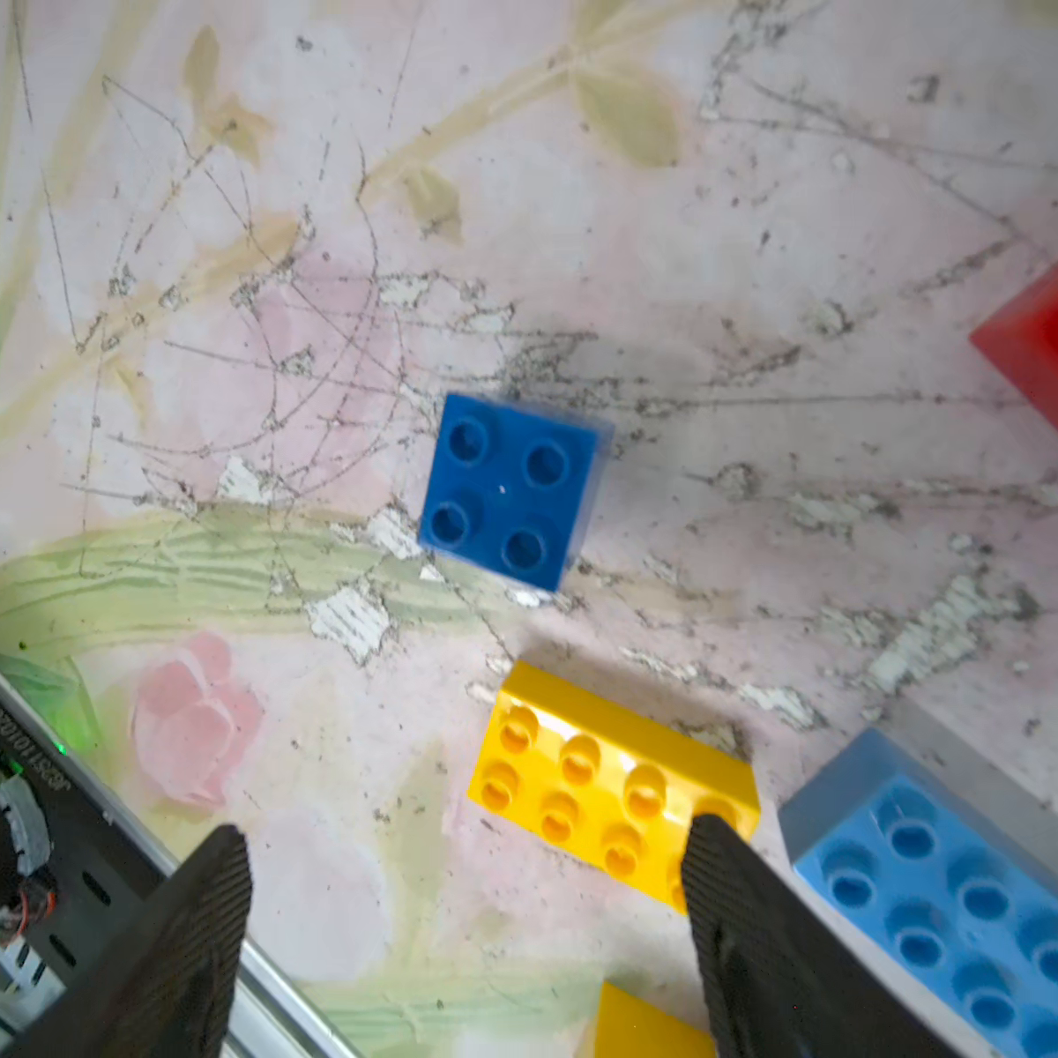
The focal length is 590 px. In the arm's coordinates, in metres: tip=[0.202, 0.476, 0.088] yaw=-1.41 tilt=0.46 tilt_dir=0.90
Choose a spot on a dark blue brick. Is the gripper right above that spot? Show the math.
Dark blue brick: at (517, 465)
Spot straight below the gripper: (533, 711)
Gap right in the image ≈ 0.000 m
Gap up in the image ≈ 0.057 m
Image right, in the arm's axes = (cos(yaw), sin(yaw)) = (cos(-1.41), sin(-1.41)) = (0.160, -0.987)
Image up, in the arm's axes = (-sin(yaw), cos(yaw)) = (0.987, 0.160)
Move = gap right * image right + gap up * image up = 0.000 * (0.160, -0.987) + 0.057 * (0.987, 0.160) = (0.056, 0.009) m
Target = tip + move = (0.202, 0.476) + (0.056, 0.009) = (0.258, 0.485) m
Distance to move = sqrt(0.056^2 + 0.009^2) = 0.057 m
Lined up (within 0.02 m)? 0.057 >= 0.02, so no
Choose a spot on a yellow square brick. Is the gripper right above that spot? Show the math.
Yellow square brick: at (583, 769)
Spot straight below the gripper: (533, 711)
Gap right in the image ≈ 0.012 m
Gap up in the image ≈ -0.012 m
Image right, in the arm's axes = (cos(yaw), sin(yaw)) = (cos(-1.41), sin(-1.41)) = (0.160, -0.987)
Image up, in the arm's axes = (-sin(yaw), cos(yaw)) = (0.987, 0.160)
Move = gap right * image right + gap up * image up = 0.012 * (0.160, -0.987) + (-0.012) * (0.987, 0.160) = (-0.010, -0.014) m
Target = tip + move = (0.202, 0.476) + (-0.010, -0.014) = (0.192, 0.462) m
Distance to move = sqrt((-0.010)^2 + (-0.014)^2) = 0.017 m
Lined up (within 0.02 m)? 0.017 < 0.02, so yes
